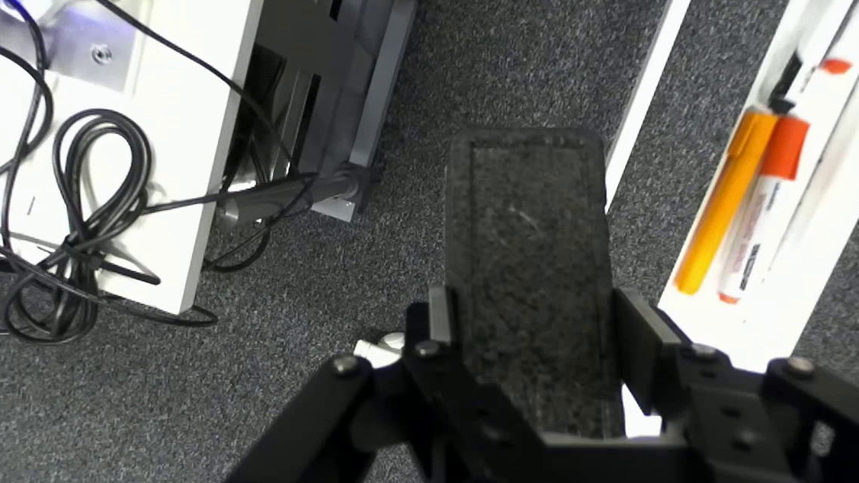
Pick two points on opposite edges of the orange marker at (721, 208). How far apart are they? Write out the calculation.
True span ≈ 13.6 cm
Edges: (686, 293), (762, 111)
Apparent span = √((762 − 686)² + (293 − 111)²) = 197 px
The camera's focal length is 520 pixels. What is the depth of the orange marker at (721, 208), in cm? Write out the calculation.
Depth = focal length × true span ÷ apparent span = 520 × 13.6 ÷ 197 = 35.9 cm
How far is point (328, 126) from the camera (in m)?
1.096
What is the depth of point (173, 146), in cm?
43.7
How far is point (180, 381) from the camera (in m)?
1.337
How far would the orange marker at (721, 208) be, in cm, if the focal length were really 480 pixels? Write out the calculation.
Depth = focal length × true span ÷ apparent span = 480 × 13.6 ÷ 197 = 33.1 cm
